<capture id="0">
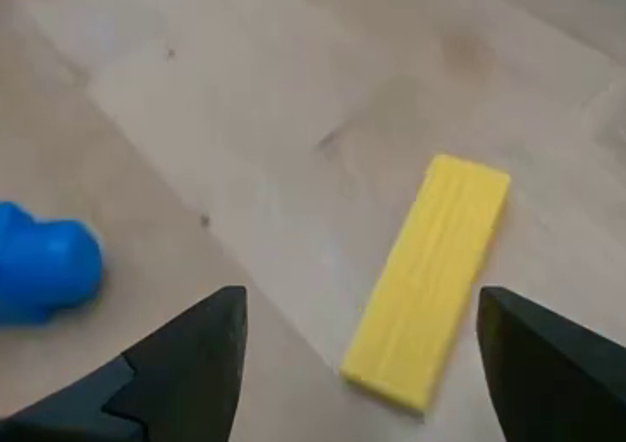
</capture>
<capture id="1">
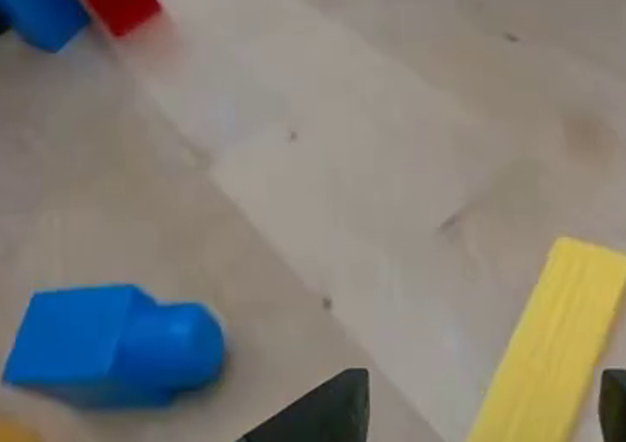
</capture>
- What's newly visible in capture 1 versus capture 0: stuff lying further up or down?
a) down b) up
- b
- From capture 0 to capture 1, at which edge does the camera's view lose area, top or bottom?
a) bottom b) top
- a
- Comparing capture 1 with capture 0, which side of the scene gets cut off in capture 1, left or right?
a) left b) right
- b
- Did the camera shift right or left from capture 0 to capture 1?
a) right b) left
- b
